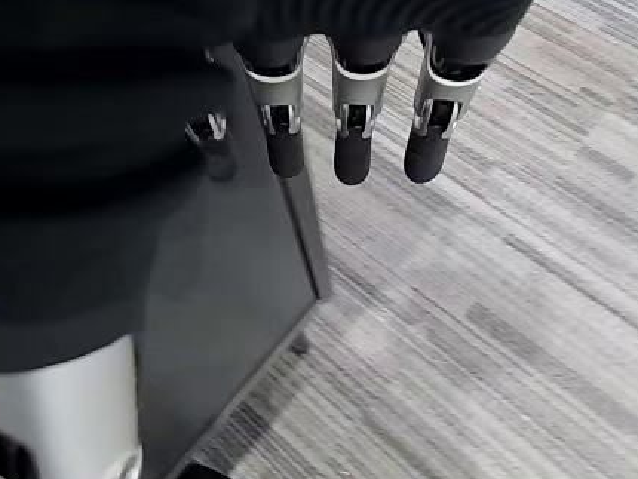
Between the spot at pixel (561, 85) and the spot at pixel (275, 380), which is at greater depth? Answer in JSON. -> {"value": "spot at pixel (561, 85)"}
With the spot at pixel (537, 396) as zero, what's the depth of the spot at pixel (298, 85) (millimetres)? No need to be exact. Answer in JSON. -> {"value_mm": -413}
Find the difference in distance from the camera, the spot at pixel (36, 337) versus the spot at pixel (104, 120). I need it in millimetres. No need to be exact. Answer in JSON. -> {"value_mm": 35}
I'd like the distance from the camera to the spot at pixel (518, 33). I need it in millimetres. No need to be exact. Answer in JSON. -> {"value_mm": 794}
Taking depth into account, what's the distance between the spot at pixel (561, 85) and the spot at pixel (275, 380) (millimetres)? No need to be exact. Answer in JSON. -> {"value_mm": 618}
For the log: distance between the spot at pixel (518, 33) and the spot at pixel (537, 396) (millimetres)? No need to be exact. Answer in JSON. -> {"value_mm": 572}
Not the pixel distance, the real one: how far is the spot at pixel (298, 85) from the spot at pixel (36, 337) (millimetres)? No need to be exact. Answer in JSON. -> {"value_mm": 102}
